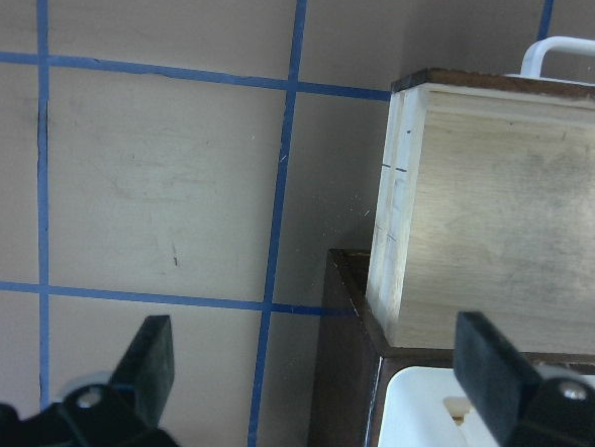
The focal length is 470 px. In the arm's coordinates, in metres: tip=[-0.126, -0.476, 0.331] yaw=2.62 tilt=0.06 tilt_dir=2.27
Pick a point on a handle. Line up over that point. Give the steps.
Handle: at (560, 42)
Spot straight below the gripper: (278, 168)
Gap right in the image ≈ 0.189 m
Gap up in the image ≈ 0.104 m
Image right, in the arm's axes = (cos(yaw), sin(yaw)) = (cos(2.62), sin(2.62)) = (-0.867, 0.498)
Image up, in the arm's axes = (-sin(yaw), cos(yaw)) = (-0.498, -0.867)
Move = gap right × image right + gap up × image up = 0.189 × (-0.867, 0.498) + 0.104 × (-0.498, -0.867) = (-0.216, 0.004) m
Goal = tip + move = (-0.126, -0.476) + (-0.216, 0.004) = (-0.342, -0.472) m
Length of the move = √((-0.216)² + 0.004²) = 0.216 m
Lined up to begin with (within 0.02 m)? 0.216 ≥ 0.02, so no
